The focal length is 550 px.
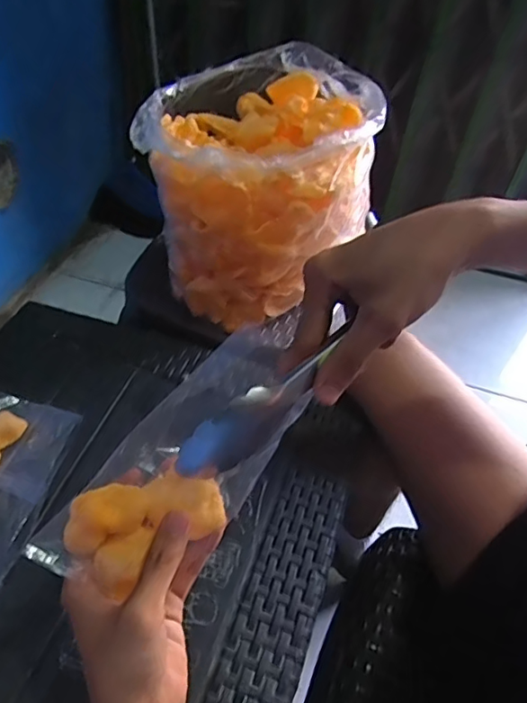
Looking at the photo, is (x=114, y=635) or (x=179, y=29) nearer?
(x=114, y=635)

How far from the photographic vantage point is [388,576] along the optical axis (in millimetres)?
597

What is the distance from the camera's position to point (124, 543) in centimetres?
33.8

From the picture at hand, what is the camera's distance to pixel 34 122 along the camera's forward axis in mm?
1349

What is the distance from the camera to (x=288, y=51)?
2.008ft

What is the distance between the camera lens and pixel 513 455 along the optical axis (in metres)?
0.52

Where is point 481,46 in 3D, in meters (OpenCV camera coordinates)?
(0.441, -0.618, 1.188)

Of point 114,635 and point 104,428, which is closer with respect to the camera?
point 114,635

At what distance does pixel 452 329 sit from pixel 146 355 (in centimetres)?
85.0

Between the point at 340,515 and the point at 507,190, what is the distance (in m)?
1.20

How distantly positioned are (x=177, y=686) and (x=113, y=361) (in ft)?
1.19

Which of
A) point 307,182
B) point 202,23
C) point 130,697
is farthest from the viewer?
point 202,23

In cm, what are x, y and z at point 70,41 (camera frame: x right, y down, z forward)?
(-44.6, -71.1, 127.9)

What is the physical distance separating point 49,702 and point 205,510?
214mm

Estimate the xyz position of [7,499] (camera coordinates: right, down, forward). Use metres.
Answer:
(-0.238, 0.137, 0.492)

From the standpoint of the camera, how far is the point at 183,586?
1.186 feet

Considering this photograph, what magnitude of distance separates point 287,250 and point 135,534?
0.33m

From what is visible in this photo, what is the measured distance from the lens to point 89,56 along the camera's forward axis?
4.294ft

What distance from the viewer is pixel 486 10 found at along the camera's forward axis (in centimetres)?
110.4

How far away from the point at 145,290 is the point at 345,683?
483mm

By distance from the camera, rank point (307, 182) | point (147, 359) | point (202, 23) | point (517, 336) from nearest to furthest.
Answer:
1. point (307, 182)
2. point (147, 359)
3. point (517, 336)
4. point (202, 23)

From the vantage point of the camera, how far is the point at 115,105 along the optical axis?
1.40 metres

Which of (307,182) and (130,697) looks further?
(307,182)
